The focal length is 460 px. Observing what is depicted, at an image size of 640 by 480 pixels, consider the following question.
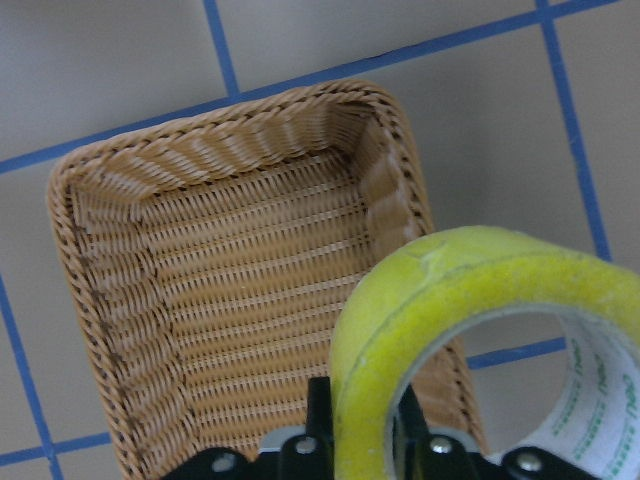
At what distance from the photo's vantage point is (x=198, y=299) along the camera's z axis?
0.39 meters

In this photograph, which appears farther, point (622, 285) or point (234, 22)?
point (234, 22)

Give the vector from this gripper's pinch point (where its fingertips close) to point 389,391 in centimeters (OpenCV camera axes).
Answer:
(0.6, -1.6, -3.2)

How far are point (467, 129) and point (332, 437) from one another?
0.29 metres

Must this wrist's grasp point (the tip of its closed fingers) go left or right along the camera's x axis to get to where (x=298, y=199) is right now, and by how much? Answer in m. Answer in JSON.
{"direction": "left", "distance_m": 0.032}

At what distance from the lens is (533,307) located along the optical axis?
127 millimetres

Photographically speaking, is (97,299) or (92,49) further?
(92,49)

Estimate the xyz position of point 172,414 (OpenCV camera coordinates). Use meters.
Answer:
(-0.122, 0.140, 0.376)

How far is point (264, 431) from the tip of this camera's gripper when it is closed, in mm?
258

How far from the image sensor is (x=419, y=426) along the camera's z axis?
126 mm

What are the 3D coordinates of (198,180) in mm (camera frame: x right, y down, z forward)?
(-98, -48, 366)

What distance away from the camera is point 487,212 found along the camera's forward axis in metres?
0.36

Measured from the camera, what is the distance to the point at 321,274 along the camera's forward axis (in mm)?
374

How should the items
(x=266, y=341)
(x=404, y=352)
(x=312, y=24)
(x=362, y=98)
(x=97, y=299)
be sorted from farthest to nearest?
1. (x=266, y=341)
2. (x=312, y=24)
3. (x=97, y=299)
4. (x=362, y=98)
5. (x=404, y=352)

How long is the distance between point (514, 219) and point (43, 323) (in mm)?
397

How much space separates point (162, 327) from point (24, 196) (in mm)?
162

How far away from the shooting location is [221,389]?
1.284 ft

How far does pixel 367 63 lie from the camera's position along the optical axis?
0.35m

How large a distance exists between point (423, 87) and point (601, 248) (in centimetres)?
18.4

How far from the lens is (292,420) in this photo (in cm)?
38.7

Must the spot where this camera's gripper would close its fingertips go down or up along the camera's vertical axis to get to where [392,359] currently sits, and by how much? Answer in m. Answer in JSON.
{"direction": "up", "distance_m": 0.025}

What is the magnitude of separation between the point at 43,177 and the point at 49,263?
72mm

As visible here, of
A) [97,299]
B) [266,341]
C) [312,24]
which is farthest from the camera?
[266,341]

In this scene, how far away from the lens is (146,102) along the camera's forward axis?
0.37 meters

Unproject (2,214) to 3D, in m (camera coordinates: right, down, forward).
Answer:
(-0.272, -0.023, 0.393)

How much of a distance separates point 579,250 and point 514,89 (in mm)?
133

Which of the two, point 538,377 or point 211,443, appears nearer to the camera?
point 538,377
